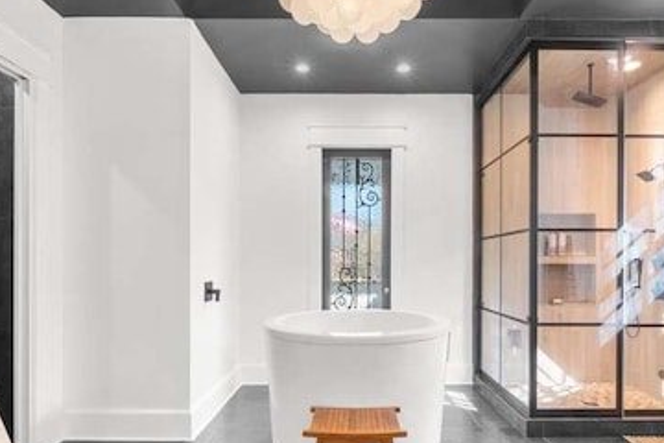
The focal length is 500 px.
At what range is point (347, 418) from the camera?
2.25 metres

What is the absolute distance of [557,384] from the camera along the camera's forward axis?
10.2 feet

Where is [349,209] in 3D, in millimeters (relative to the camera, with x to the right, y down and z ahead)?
(171, -95, 4587)

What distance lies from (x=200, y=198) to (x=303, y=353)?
1380mm

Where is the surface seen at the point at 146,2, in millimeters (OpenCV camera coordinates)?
(-1063, -1252, 3054)

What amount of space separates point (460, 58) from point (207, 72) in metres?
1.83

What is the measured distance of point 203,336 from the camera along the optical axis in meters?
3.37

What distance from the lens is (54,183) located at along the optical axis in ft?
10.2

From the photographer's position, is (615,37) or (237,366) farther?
(237,366)

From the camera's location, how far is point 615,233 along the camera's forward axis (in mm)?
3174

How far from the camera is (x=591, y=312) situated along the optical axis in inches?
125

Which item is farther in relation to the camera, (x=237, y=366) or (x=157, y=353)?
(x=237, y=366)

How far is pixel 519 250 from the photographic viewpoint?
342cm

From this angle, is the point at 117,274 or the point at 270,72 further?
the point at 270,72

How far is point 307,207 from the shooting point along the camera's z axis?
4523mm

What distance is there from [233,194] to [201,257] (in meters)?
1.05

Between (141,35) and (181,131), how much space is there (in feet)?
2.07

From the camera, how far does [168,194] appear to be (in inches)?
124

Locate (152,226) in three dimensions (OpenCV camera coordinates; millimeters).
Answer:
(-1098, 40, 3144)

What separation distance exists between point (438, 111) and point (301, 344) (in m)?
2.77

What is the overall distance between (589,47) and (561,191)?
0.94 meters
